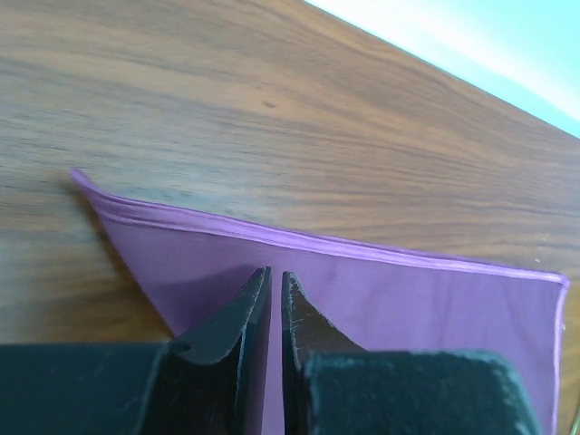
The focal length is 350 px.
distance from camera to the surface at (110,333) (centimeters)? 13.3 cm
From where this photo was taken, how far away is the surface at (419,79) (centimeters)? 24.2 cm
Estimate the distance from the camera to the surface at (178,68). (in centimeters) 14.7 cm
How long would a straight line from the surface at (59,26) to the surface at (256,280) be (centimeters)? 11.3 cm
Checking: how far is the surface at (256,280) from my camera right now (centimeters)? 13.0 cm
